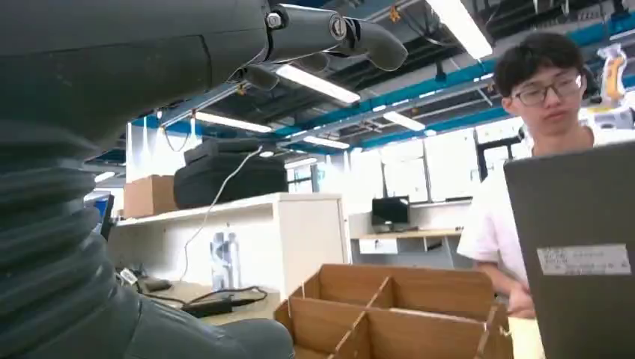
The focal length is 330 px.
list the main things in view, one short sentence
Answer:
There's a dark robot hand, a brown divided box, a person, a laptop-like panel, a black case, a cardboard box, cables and a monitor on a desk.
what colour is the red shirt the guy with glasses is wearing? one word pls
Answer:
White
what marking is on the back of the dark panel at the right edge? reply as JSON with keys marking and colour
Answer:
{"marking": "rectangular label with printed text", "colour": "white"}
the depth at the box located at x=396, y=314? In inches, please.
Answer:
11.3 inches.
In three-dimensional space, how far apart are the surface at x=108, y=213 and the box located at x=396, y=314? In inches, please.
Answer:
Best guess: 52.0 inches.
